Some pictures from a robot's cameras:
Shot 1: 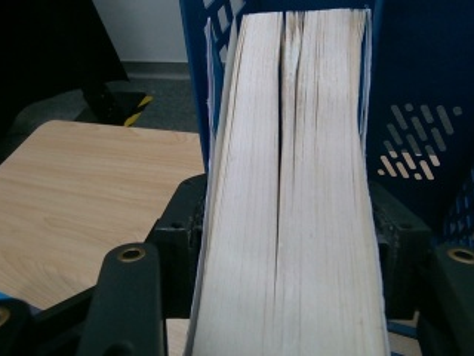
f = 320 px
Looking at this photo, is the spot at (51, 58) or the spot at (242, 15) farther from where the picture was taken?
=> spot at (51, 58)
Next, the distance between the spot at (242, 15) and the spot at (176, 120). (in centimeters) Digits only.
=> 131
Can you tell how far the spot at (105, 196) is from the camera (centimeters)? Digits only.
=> 44
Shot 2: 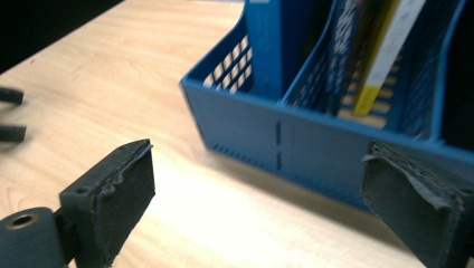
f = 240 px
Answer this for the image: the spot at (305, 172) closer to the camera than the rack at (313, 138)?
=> No
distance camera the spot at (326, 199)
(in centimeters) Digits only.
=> 20
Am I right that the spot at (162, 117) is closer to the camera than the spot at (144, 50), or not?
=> Yes
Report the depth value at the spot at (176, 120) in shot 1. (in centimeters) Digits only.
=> 147
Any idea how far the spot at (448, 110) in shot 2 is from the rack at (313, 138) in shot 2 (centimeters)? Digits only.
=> 12
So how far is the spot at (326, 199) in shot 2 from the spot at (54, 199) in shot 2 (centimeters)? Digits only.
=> 27
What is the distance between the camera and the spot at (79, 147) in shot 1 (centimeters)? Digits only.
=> 51
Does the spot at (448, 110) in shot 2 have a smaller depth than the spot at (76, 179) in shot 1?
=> Yes
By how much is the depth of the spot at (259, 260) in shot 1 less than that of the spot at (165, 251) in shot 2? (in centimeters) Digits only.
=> 12
